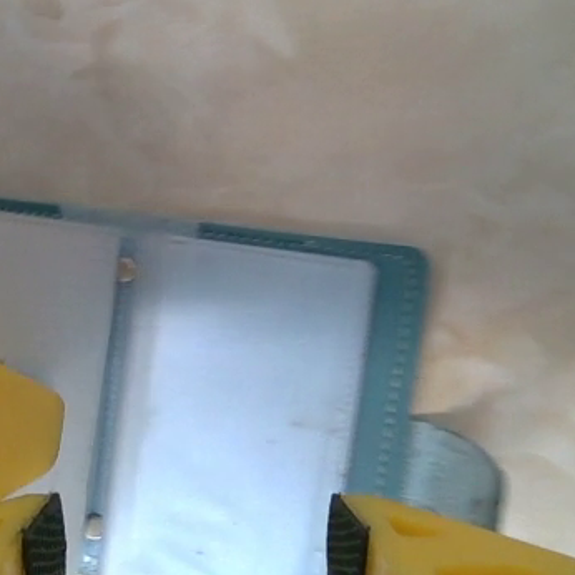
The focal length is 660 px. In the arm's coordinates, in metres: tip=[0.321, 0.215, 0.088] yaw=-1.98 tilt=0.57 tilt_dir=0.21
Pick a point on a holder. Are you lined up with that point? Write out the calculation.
Holder: at (402, 374)
Where the gripper would land: (296, 425)
Gap right in the image ≈ 0.025 m
Gap up in the image ≈ 0.013 m
Image right, in the arm's axes = (cos(yaw), sin(yaw)) = (cos(-1.98), sin(-1.98)) = (-0.398, -0.917)
Image up, in the arm's axes = (-sin(yaw), cos(yaw)) = (0.917, -0.398)
Move = gap right × image right + gap up × image up = 0.025 × (-0.398, -0.917) + 0.013 × (0.917, -0.398) = (0.002, -0.028) m
Target = tip + move = (0.321, 0.215) + (0.002, -0.028) = (0.323, 0.187) m
Length of the move = √(0.002² + (-0.028)²) = 0.028 m
Lined up (within 0.02 m)? 0.028 ≥ 0.02, so no
